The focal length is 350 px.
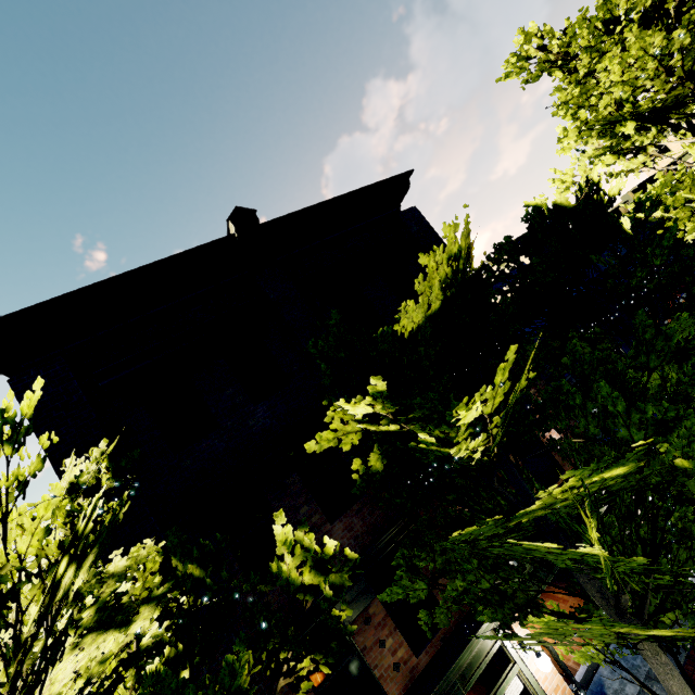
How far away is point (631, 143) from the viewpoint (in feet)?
46.7

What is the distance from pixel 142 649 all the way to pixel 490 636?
13.7 ft

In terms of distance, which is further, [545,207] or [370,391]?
[545,207]

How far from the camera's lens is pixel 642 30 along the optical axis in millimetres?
10641

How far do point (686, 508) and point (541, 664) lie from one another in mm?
4573

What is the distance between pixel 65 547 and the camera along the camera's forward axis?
13.4 feet

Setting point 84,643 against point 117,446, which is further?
point 117,446

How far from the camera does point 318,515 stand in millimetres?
7305

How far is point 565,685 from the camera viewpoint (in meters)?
7.36

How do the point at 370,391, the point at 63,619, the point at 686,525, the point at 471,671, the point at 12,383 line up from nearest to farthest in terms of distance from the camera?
the point at 370,391
the point at 686,525
the point at 63,619
the point at 12,383
the point at 471,671

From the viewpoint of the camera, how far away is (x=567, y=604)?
431 inches

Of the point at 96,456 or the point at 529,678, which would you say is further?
the point at 529,678

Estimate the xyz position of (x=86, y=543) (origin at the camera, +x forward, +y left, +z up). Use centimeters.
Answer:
(336, 253, -190)

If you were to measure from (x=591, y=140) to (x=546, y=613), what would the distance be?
14981mm

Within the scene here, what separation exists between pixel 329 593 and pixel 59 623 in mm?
4506

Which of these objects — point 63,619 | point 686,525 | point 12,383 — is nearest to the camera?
point 686,525

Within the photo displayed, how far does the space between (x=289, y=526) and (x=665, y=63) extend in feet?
56.0

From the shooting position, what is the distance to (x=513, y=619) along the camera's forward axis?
15.1 feet

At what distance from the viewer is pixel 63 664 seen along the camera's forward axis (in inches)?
150

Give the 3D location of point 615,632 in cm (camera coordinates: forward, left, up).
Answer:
(381, -293, -312)

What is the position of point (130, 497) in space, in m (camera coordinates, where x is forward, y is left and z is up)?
(5.89, 3.67, -2.55)

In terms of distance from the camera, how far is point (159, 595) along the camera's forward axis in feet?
13.2

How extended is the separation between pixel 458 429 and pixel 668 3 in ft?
56.0
